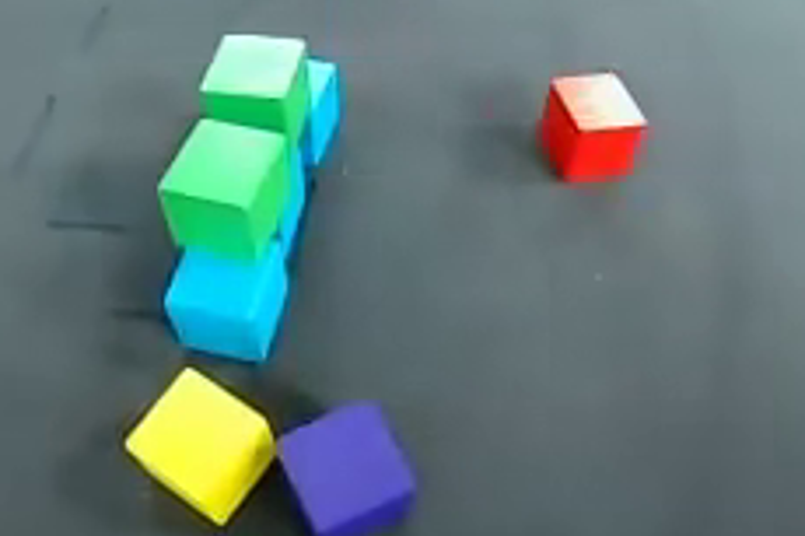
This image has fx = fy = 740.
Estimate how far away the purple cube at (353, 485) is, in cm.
20.6
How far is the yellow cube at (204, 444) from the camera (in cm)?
21.1
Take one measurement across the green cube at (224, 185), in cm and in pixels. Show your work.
Physical size ≈ 3.9 cm
Edges: (210, 249), (238, 126)
Size in pixels = √((238 - 210)² + (249 - 126)²) = 126 px
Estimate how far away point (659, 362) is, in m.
0.245
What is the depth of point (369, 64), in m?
0.312
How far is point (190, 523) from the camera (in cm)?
22.2
